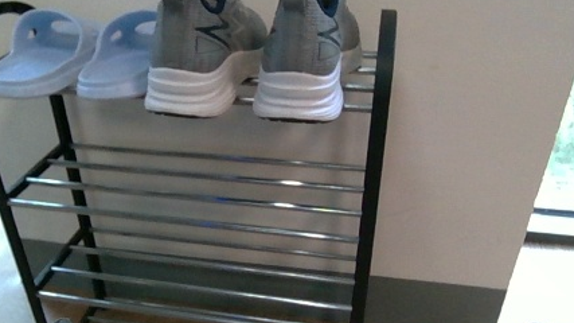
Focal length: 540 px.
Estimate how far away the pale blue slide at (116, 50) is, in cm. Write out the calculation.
Physical size ≈ 8.8 cm
Opposite edges: (110, 97), (121, 17)
Size in the image = sqrt((121 - 110)^2 + (97 - 17)^2) = 81 px
Depth = focal length * physical size / size in the image = 540 * 8.8 / 81 = 58.7 cm
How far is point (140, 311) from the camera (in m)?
0.99
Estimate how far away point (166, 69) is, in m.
0.53
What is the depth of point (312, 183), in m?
0.77
